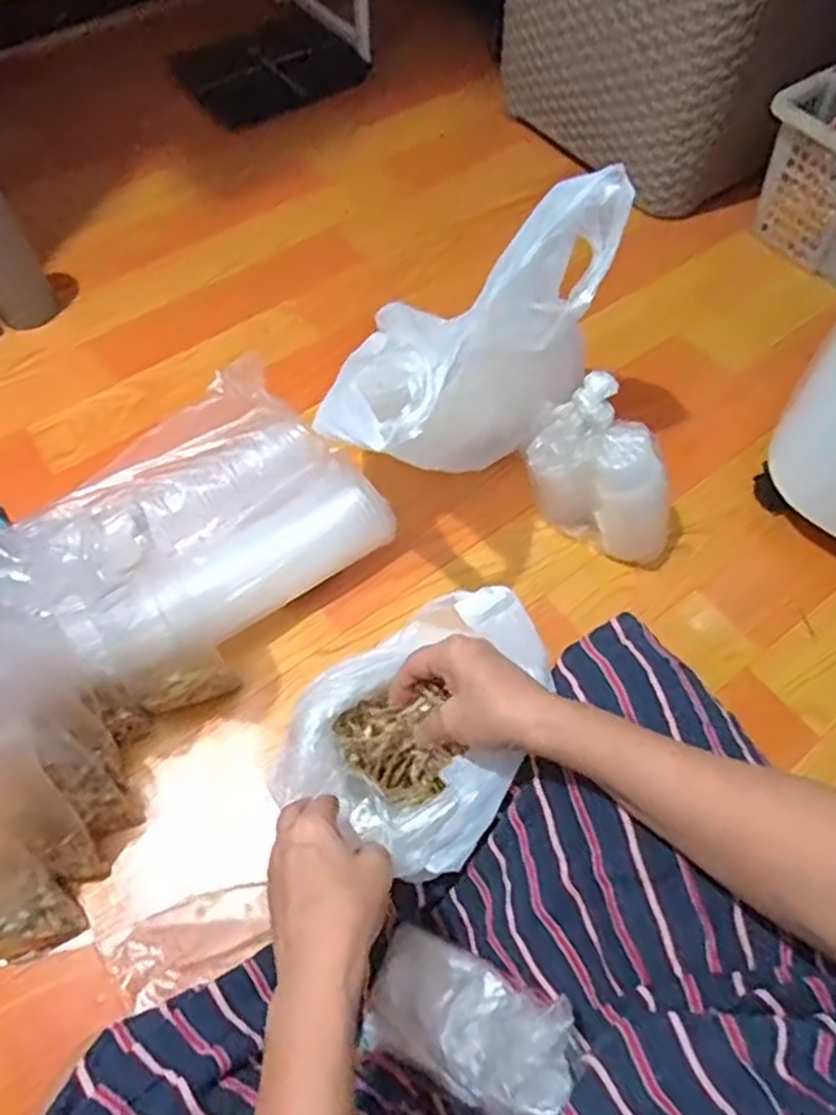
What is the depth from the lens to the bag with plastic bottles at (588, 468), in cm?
66.8
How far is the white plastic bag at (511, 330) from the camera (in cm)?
63.6
